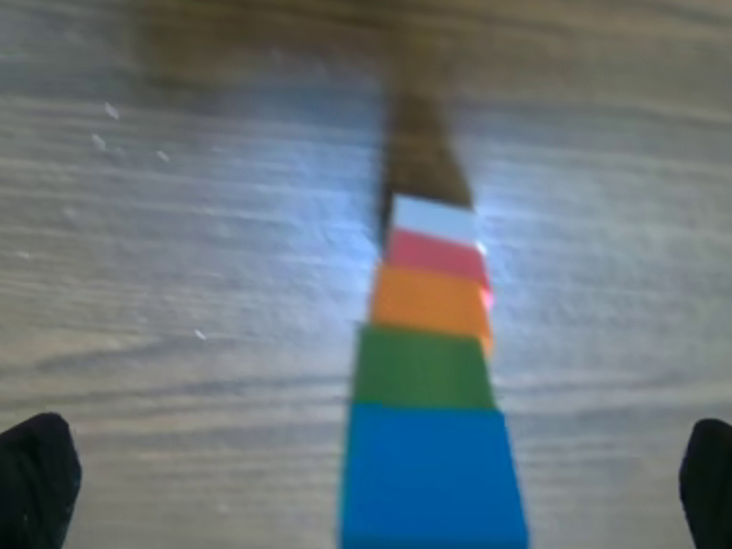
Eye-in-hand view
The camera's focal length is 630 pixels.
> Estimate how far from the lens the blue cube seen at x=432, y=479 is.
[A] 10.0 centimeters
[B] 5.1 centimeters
[A] 10.0 centimeters
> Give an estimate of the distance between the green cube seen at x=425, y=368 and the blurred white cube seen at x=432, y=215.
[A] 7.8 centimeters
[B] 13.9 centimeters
[A] 7.8 centimeters
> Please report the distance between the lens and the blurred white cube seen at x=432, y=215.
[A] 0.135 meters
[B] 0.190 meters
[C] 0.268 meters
[B] 0.190 meters
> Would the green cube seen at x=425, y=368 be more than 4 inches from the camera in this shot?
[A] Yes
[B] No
[A] Yes
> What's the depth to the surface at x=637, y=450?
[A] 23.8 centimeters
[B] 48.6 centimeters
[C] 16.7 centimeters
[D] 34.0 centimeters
[A] 23.8 centimeters
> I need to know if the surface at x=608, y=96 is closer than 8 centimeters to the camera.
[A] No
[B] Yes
[A] No
